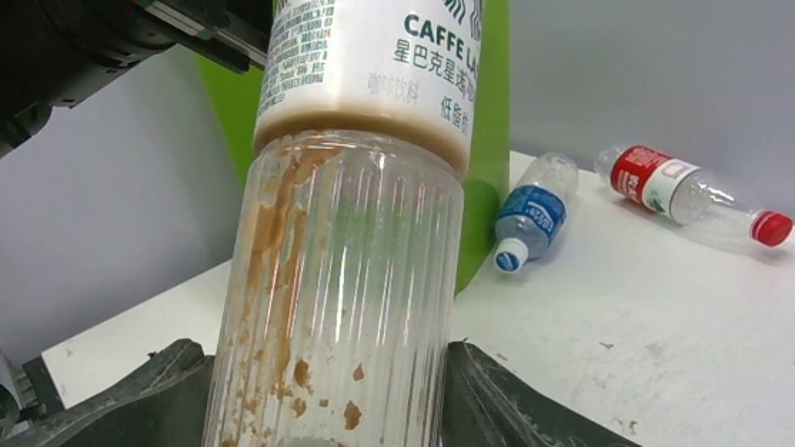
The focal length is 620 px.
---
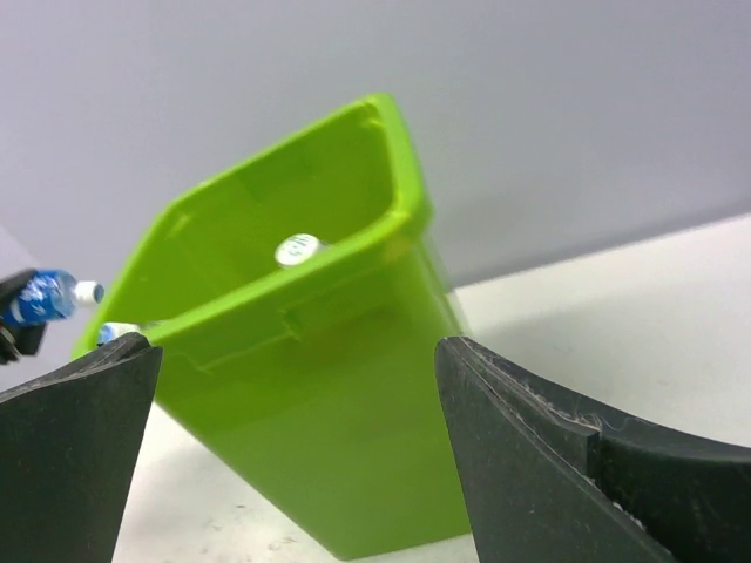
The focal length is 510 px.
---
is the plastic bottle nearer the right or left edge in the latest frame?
left
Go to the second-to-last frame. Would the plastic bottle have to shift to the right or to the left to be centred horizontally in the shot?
left
